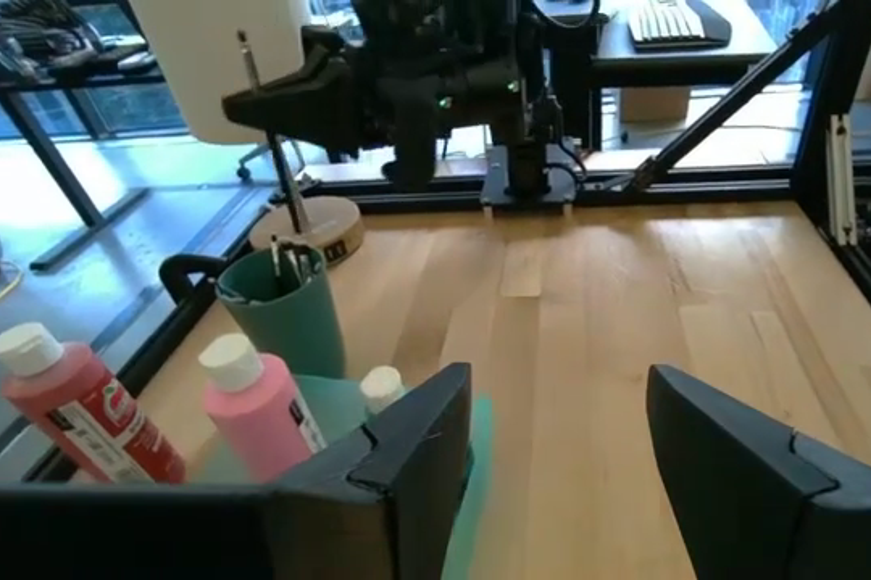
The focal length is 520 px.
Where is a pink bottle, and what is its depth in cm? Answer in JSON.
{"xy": [255, 408], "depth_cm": 30.0}
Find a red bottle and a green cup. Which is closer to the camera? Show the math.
Red bottle: at (62, 387), depth: about 32.7 cm
Green cup: at (287, 323), depth: about 41.0 cm
Depths: 32.7 < 41.0
Closer to the camera: red bottle
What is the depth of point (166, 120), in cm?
342.3
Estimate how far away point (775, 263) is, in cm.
58.1
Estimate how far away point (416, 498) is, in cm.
6.8
